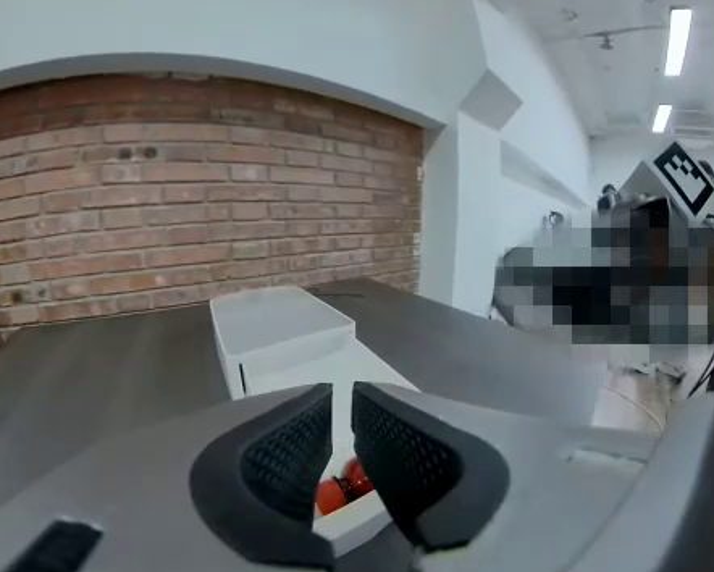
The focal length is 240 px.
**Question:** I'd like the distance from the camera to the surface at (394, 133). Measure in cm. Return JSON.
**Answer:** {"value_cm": 94.0}

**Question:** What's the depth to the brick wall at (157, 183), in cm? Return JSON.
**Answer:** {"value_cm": 52.2}

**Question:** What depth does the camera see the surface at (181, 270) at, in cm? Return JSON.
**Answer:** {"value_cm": 62.2}

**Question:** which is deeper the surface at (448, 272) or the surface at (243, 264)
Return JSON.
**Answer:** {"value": "surface at (448, 272)"}

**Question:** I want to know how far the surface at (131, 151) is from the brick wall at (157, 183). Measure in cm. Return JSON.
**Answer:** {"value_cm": 12.3}

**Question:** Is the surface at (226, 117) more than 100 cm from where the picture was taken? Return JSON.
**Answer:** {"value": false}

